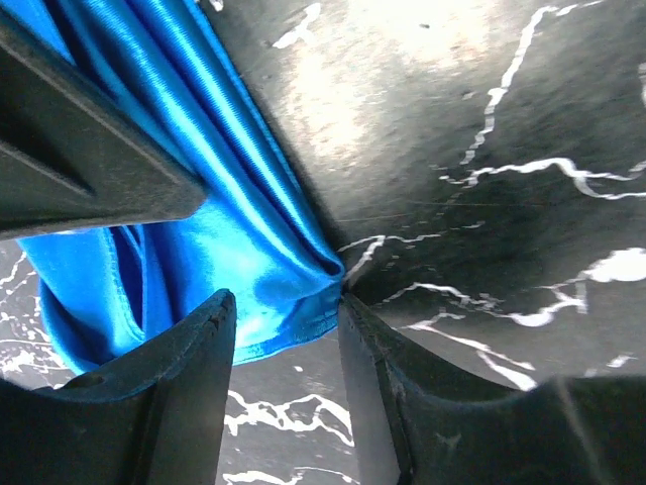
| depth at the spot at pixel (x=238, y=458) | 23.2 centimetres |
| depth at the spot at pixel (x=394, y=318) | 14.6 centimetres |
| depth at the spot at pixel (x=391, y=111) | 11.7 centimetres |
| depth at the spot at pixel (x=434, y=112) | 11.2 centimetres |
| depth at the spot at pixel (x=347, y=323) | 12.6 centimetres |
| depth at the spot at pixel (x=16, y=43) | 9.4 centimetres |
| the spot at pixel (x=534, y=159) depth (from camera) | 10.7 centimetres |
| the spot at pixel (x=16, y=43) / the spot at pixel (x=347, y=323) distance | 10.7 centimetres |
